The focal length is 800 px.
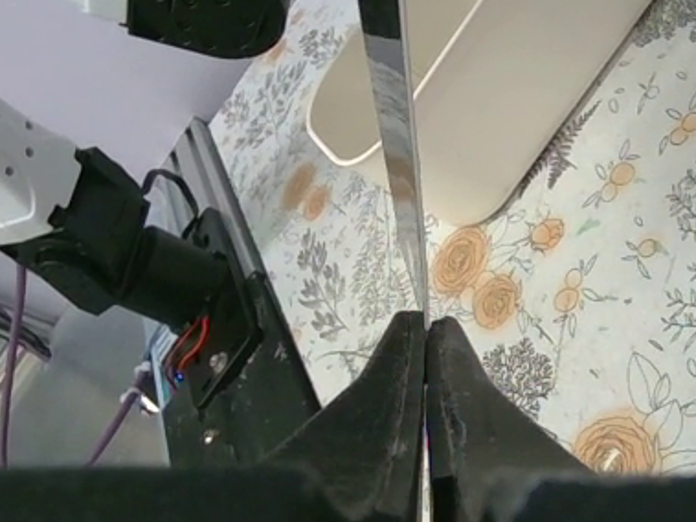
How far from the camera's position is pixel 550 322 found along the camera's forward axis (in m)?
0.337

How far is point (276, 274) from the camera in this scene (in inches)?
21.97

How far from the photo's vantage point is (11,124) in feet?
1.601

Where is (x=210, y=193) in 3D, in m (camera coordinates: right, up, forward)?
(-0.119, 0.060, 0.719)

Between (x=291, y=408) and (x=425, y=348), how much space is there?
34.9cm

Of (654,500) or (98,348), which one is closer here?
(654,500)

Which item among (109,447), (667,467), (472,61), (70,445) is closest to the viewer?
(667,467)

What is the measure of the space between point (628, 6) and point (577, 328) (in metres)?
0.159

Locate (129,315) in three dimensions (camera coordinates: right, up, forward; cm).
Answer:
(-19.5, -4.8, 75.0)

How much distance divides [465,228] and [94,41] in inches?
20.73

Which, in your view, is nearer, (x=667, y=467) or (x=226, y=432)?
(x=667, y=467)

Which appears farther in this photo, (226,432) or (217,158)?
(217,158)

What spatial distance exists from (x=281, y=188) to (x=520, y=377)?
0.319 metres

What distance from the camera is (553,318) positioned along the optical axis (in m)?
0.335

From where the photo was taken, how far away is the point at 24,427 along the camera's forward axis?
85.2cm

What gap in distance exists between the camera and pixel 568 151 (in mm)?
372

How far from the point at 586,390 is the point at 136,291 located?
0.358 m

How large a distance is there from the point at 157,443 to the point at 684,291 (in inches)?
16.32

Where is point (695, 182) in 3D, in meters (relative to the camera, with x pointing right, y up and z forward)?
(0.139, 0.031, 0.304)

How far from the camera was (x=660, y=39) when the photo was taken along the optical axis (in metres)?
0.352

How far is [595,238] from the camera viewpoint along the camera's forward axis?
0.335 metres

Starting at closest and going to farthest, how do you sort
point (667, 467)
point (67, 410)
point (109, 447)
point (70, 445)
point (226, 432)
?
point (667, 467), point (226, 432), point (109, 447), point (70, 445), point (67, 410)

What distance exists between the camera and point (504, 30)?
1.121 feet
